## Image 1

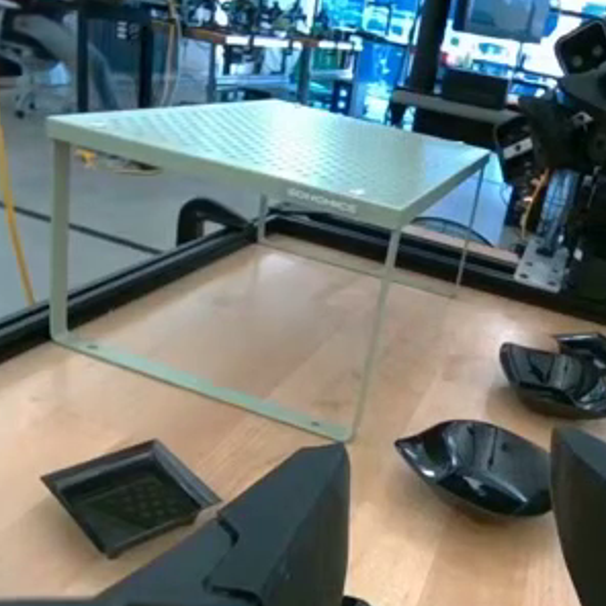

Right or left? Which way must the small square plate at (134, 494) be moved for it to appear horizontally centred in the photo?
Right
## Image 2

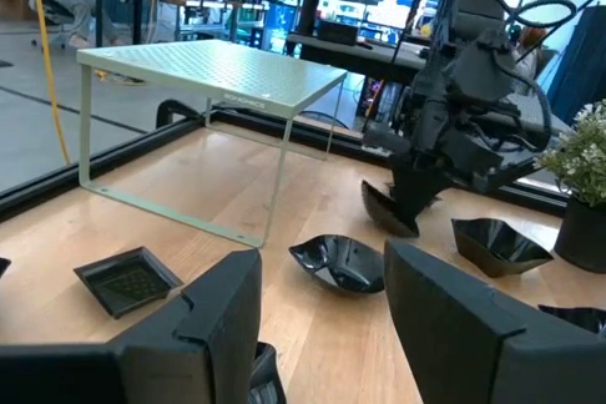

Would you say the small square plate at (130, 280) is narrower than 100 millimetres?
Yep
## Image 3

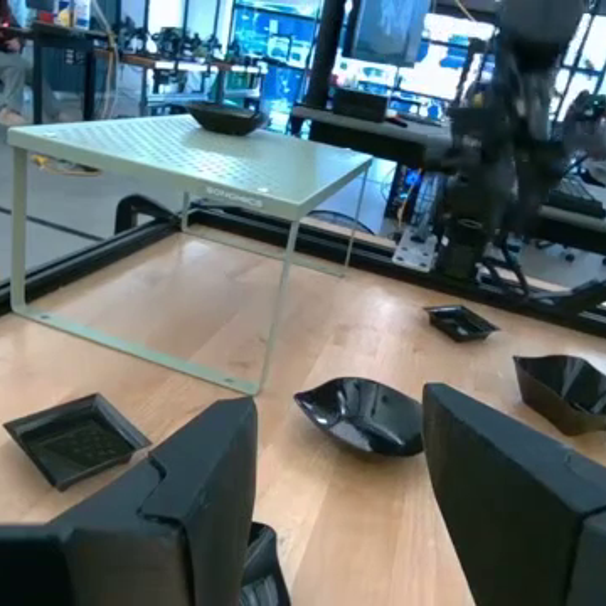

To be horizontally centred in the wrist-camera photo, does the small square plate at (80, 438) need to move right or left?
Right
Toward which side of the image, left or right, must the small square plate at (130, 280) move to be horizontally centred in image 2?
Right
